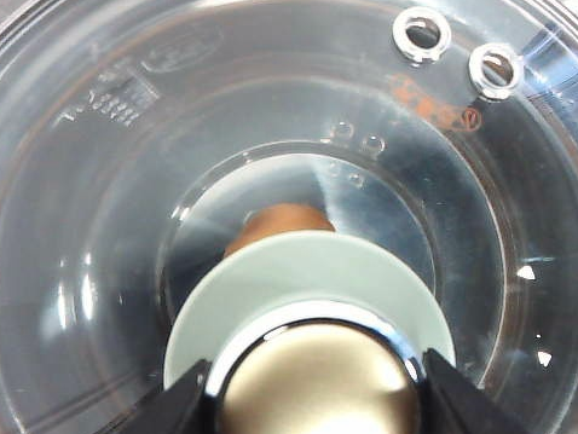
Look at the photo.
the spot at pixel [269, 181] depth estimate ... 10.4 in
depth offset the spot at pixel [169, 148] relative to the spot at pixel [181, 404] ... 5.2 in
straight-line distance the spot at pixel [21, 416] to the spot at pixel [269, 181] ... 5.5 in
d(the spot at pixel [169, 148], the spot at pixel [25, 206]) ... 2.5 in
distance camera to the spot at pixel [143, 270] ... 10.0 in
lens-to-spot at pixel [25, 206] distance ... 7.4 in
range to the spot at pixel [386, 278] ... 4.9 in
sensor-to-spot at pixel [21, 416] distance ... 7.5 in
